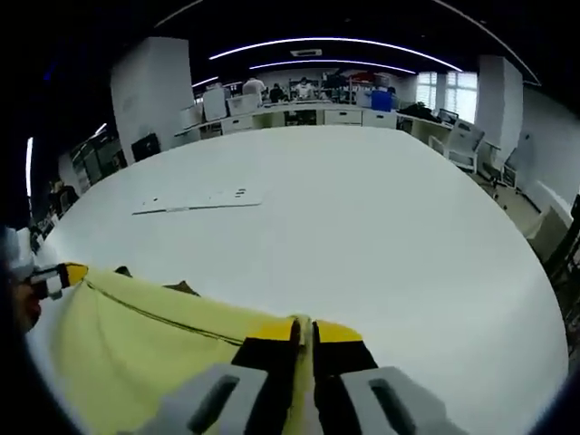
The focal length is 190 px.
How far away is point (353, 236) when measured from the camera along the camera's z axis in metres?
0.191

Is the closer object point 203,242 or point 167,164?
point 203,242

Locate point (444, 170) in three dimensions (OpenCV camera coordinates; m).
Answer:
(0.334, -0.141, 0.334)

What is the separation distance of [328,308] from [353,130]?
0.658 meters

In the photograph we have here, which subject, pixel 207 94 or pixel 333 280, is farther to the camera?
pixel 207 94

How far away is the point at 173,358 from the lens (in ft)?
0.310

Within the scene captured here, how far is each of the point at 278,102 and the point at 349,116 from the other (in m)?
3.555

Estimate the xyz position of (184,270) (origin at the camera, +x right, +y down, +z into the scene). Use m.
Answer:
(-0.119, 0.040, 0.168)

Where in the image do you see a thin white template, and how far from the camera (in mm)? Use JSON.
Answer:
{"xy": [199, 200], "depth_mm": 276}

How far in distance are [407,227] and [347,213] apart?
7.4 centimetres

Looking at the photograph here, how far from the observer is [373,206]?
0.231 metres

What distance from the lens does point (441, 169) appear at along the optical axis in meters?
0.335

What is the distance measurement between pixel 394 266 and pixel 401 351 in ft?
0.256

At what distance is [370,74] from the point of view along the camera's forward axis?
156.36 inches

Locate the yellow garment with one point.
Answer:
[137, 349]

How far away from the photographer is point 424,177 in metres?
0.300

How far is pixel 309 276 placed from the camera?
0.157 meters

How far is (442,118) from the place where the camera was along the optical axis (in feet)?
7.476

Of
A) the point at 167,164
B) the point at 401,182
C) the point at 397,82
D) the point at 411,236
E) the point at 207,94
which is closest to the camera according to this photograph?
the point at 411,236
